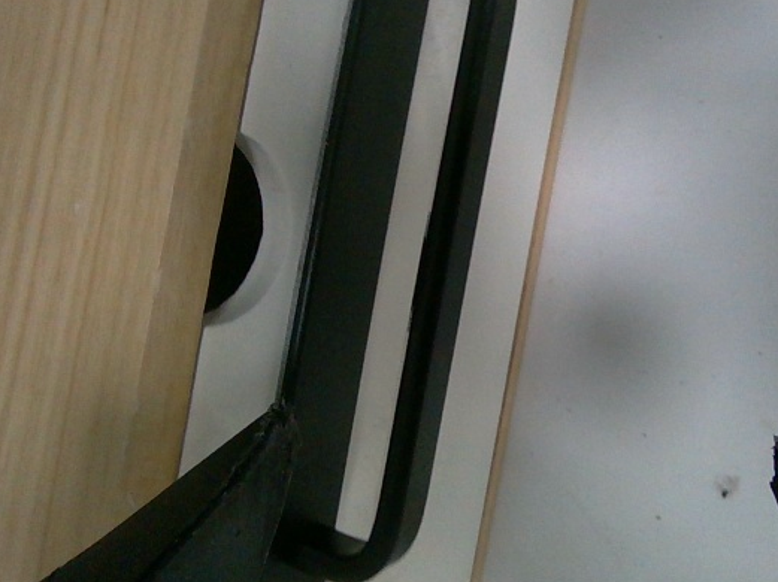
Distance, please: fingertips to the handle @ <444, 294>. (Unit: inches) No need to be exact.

The gap is 2 in.

